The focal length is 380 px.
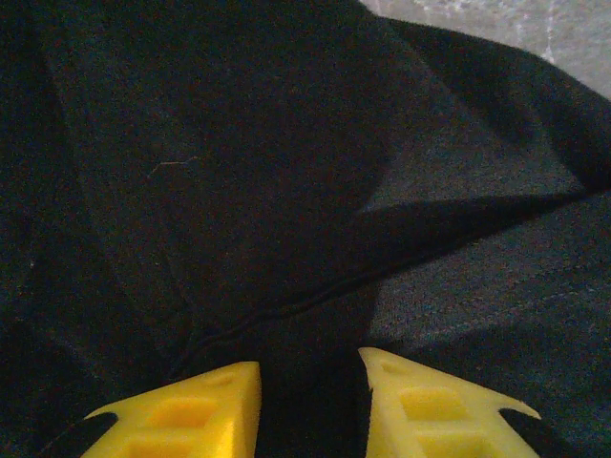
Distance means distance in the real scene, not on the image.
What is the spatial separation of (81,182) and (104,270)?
2.2cm

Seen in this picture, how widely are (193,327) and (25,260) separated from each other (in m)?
0.045

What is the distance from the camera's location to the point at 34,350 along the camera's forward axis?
93 mm

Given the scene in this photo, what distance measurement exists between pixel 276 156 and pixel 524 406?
0.240ft

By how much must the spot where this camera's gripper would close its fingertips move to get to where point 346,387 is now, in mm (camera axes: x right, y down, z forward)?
(11, 7, 5)

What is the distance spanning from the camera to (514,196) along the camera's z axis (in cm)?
9.8

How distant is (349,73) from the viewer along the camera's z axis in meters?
0.094

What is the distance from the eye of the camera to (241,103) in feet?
0.311

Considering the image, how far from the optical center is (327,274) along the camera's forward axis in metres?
0.097

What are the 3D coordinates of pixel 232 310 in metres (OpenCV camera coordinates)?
(-0.018, 0.021, 0.096)

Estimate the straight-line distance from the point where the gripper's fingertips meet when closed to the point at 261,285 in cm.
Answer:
2.3

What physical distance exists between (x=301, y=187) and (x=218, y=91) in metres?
0.032

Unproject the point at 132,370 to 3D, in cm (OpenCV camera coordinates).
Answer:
(-4.3, 3.6, 9.6)

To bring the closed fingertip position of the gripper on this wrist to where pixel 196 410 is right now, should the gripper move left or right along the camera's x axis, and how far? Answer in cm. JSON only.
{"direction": "left", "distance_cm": 2.1}

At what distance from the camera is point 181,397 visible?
0.071 m

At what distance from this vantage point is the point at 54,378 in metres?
0.095

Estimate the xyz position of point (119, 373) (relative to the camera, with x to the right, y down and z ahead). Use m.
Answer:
(-0.046, 0.037, 0.096)

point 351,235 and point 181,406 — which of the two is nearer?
point 181,406

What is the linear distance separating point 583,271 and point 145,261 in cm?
11.7

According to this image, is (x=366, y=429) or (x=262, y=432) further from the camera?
(x=262, y=432)

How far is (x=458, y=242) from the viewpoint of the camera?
101 millimetres

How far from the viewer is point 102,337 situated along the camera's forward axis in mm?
95

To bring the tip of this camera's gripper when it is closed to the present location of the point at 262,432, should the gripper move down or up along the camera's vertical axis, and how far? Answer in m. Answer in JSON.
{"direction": "down", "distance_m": 0.019}

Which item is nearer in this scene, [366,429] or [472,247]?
[366,429]

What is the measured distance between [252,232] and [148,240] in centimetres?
2.6
